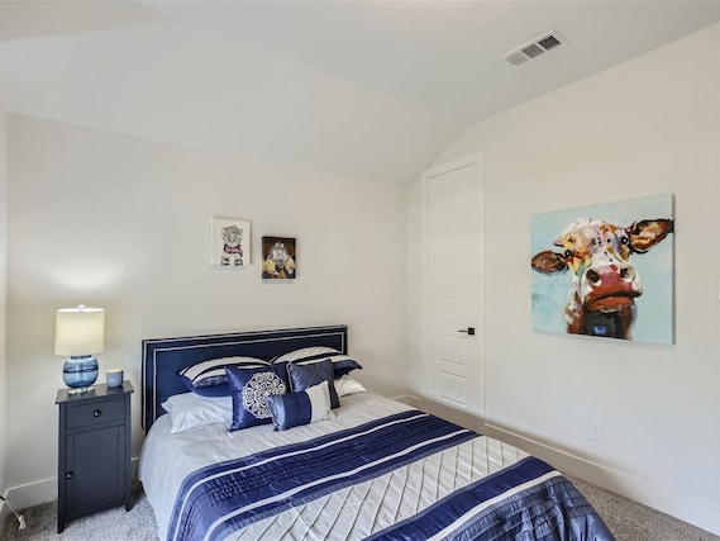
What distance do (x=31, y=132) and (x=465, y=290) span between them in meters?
3.27

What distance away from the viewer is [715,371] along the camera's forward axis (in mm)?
2125

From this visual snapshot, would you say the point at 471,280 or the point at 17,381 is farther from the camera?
the point at 471,280

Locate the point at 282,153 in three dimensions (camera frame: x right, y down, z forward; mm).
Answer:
(-632, -959, 3319)

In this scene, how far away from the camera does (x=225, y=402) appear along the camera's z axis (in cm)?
260

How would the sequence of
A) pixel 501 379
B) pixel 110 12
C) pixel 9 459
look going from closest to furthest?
pixel 110 12, pixel 9 459, pixel 501 379

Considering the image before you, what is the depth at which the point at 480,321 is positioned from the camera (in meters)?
3.38

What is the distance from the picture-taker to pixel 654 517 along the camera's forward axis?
7.39ft

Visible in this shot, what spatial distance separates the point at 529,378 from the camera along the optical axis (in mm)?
3017

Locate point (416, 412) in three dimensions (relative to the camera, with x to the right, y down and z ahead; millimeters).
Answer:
(381, 943, 2642)

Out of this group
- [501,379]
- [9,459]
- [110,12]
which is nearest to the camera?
[110,12]

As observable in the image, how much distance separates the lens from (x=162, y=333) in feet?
9.39

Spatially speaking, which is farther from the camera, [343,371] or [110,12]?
[343,371]

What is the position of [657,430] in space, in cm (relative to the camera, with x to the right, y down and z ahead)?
(179, 96, 234)

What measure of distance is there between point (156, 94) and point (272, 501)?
2.44 m

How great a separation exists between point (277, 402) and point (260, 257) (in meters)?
1.28

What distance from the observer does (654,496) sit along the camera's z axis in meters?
2.33

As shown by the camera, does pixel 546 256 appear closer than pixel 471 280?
Yes

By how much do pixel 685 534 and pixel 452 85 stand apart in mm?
3073

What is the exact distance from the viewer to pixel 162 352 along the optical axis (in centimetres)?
277

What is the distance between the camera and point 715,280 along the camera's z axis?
6.96ft

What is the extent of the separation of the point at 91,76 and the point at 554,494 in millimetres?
3265

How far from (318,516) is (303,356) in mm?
1598
